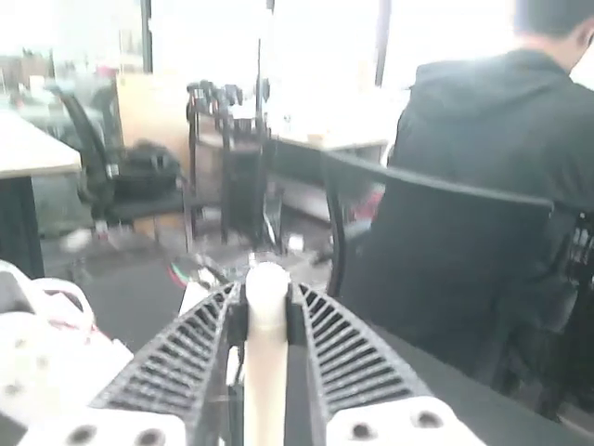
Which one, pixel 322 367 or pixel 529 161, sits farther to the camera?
pixel 529 161

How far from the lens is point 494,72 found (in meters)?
0.67

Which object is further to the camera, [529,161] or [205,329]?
[529,161]

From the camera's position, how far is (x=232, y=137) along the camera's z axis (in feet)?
6.46

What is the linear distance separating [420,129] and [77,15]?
2.47m

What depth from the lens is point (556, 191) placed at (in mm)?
618

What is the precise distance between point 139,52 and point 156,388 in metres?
2.97

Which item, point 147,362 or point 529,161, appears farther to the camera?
point 529,161

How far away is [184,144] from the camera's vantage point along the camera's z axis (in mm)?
2149

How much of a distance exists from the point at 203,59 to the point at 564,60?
234.7cm

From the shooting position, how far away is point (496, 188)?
65.1 centimetres

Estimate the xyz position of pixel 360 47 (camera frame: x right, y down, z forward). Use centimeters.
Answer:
(34.1, -106.6, 255.4)

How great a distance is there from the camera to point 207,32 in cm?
254.2

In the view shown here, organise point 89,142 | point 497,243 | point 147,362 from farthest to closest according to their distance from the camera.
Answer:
point 89,142 → point 497,243 → point 147,362

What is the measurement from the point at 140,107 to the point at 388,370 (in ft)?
7.00

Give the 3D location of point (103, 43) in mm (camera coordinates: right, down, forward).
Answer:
(-1203, -1077, 2514)

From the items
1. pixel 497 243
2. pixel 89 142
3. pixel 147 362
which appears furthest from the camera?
pixel 89 142

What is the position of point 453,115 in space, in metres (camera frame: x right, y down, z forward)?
(0.248, -0.179, 0.699)

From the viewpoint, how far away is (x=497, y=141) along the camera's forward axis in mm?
648

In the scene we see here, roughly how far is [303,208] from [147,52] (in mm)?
1495

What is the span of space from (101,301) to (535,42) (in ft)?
2.44

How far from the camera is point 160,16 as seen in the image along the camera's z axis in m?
2.57

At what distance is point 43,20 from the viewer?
230.2 centimetres
